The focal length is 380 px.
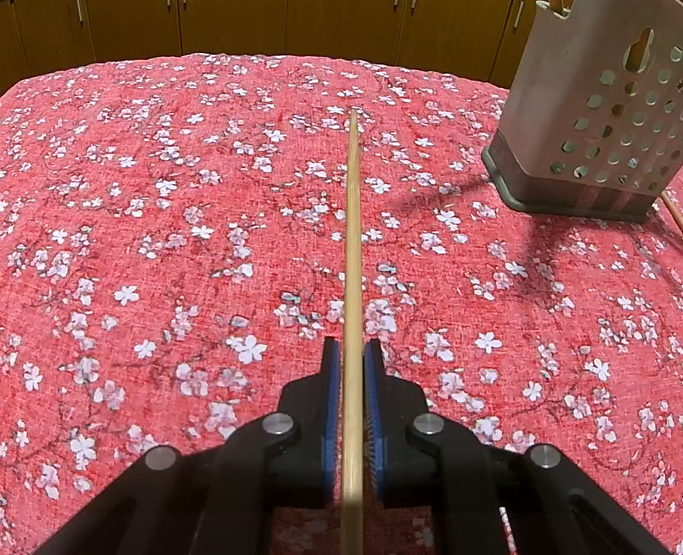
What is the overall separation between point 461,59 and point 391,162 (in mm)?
1278

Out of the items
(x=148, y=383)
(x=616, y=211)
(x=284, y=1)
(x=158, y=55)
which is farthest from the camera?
(x=158, y=55)

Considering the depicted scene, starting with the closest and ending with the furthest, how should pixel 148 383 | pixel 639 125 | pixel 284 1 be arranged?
pixel 148 383 < pixel 639 125 < pixel 284 1

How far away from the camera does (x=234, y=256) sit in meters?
0.156

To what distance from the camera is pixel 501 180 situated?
201mm

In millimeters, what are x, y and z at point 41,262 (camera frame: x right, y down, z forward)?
(-145, -5, 141)

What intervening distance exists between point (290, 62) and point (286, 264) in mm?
211

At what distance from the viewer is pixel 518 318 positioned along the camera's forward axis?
15.1 centimetres

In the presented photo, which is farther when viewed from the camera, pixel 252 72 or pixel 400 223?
pixel 252 72

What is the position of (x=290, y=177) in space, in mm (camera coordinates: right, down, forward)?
(-27, -52, 190)

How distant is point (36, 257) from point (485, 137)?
0.282 metres

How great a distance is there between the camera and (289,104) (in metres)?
0.234

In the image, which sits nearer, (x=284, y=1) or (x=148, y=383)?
(x=148, y=383)

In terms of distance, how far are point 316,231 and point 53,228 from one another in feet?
0.459

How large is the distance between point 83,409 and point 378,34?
1.345 metres

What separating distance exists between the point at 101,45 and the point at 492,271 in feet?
5.111

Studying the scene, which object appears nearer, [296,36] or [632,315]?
[632,315]

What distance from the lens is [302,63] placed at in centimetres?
27.6

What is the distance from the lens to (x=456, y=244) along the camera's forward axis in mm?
173

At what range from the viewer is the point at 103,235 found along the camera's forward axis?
0.508 ft

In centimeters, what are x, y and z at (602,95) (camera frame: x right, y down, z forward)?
(12.3, -8.4, 13.2)

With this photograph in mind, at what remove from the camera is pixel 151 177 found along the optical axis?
0.181 m

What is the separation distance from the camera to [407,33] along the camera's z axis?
1.096m
